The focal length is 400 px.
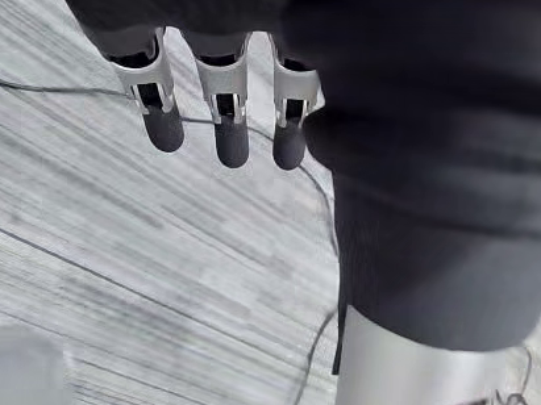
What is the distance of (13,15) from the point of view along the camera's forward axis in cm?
62.7

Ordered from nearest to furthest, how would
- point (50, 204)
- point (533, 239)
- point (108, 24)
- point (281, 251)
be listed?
point (533, 239) → point (108, 24) → point (50, 204) → point (281, 251)

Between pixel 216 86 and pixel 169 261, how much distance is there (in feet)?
1.834

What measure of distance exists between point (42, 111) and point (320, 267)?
1.837 feet

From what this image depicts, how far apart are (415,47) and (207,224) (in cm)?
68.9

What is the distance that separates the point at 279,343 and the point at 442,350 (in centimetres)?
72.2

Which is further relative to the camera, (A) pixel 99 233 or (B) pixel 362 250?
(A) pixel 99 233

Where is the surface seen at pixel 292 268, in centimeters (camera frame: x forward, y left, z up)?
(80.1, -4.6, -13.5)

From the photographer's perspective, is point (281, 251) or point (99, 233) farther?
point (281, 251)

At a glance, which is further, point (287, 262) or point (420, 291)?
point (287, 262)

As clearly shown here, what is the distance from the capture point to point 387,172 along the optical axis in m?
0.061

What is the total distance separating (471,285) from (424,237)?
12mm

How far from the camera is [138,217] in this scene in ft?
2.174

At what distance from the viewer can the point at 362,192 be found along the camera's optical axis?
66 mm

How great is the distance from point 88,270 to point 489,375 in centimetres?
61.9

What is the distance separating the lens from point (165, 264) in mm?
670

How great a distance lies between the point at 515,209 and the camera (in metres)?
0.055

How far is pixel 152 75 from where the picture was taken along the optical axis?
13.8 cm

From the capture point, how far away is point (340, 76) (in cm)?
6.1

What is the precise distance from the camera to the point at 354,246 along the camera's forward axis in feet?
0.243

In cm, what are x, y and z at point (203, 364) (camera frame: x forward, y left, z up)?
(66.8, 11.1, -27.1)

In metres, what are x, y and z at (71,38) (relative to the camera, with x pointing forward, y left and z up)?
(0.667, 0.311, 0.257)

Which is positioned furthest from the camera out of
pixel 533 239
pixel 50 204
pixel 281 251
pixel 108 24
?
pixel 281 251
